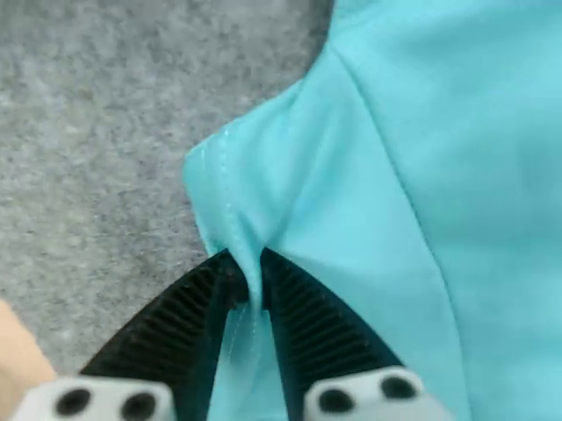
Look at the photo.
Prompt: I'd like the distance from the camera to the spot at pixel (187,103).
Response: Roughly 103 mm.

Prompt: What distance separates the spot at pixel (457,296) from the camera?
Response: Roughly 128 mm.

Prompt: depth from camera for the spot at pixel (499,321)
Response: Roughly 131 mm.

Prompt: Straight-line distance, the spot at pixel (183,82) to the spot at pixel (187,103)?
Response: Roughly 5 mm.

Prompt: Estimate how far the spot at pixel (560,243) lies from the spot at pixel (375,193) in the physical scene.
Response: Roughly 58 mm.

